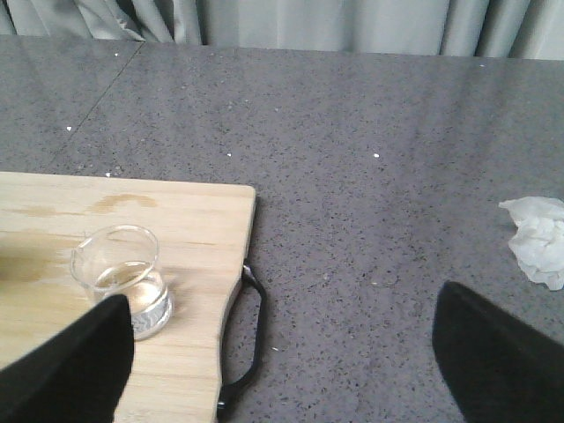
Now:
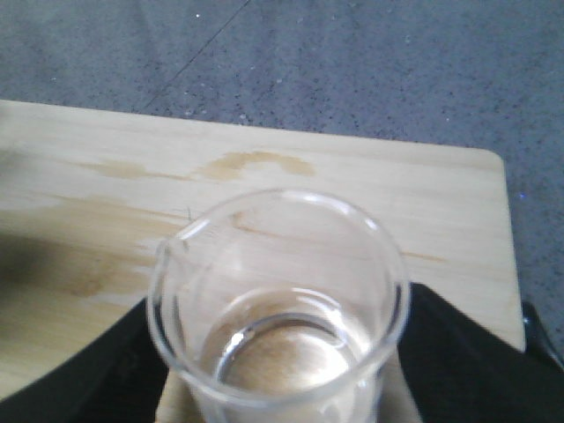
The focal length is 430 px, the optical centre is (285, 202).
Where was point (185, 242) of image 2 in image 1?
[82, 248]
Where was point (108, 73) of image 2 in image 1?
[18, 138]
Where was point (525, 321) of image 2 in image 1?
[244, 266]
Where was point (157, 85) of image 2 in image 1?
[56, 146]
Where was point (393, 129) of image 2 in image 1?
[211, 172]
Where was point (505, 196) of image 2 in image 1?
[251, 210]
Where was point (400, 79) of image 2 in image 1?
[220, 137]
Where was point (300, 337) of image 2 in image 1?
[138, 283]
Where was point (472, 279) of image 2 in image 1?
[225, 251]
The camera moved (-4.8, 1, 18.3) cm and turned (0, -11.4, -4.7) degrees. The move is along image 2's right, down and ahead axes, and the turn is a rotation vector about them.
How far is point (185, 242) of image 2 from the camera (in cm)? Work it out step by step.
Same point in image 1: (82, 248)
Lens distortion: small
Without the rotation = (82, 248) rotated by (0, 11.4, 4.7) degrees = (176, 233)
Parallax in x = 176 - 185 = -9 px, too small to triangulate
Estimated depth ≈ 9.7 cm
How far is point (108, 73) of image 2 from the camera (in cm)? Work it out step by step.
Same point in image 1: (18, 138)
Lens distortion: small
Without the rotation = (18, 138) rotated by (0, 11.4, 4.7) degrees = (130, 128)
Parallax in y = 128 - 73 = 55 px
Pixels from centre = 128 - 202 = -74 px
Depth = (focal length * move down - pixels from centre * move ahead) / parallax = (430 * 1 - (-74) * 18.3) / 55 = (430 - (-1354.2)) / 55 = 1784.2 / 55 = 32.4 cm
